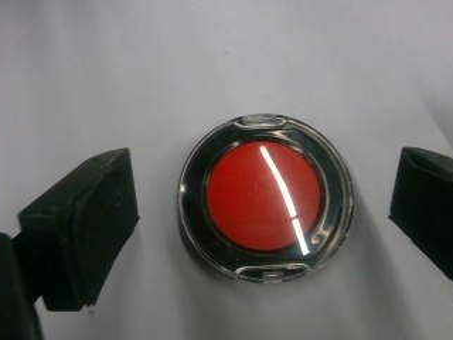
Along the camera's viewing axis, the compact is 4 inches out.
